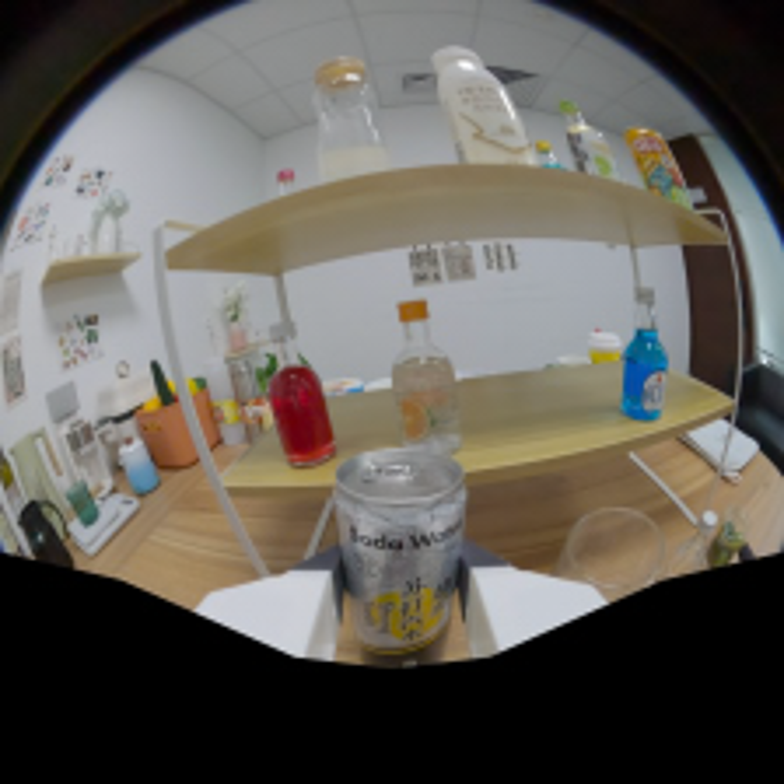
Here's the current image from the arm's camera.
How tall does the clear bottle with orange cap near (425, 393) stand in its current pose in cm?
9.3 cm
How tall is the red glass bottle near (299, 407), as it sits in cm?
9.2 cm
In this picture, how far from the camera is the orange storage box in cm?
53.1 cm
